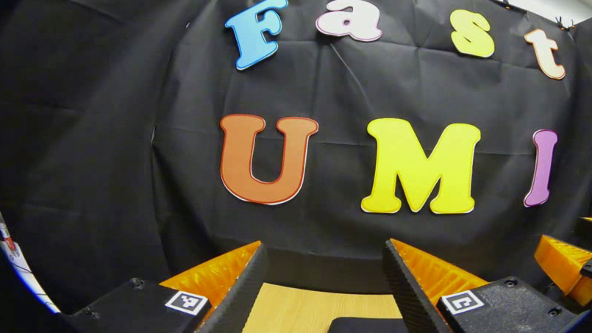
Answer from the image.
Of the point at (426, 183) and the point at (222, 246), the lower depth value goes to the point at (426, 183).
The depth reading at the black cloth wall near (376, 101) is 0.537 meters.
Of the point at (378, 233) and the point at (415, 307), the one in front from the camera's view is the point at (415, 307).
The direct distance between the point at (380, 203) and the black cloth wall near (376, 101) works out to 0.287 meters.
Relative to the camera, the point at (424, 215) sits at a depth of 0.493 meters.
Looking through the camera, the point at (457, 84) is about 0.490 meters away.
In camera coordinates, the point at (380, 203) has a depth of 0.517 meters.
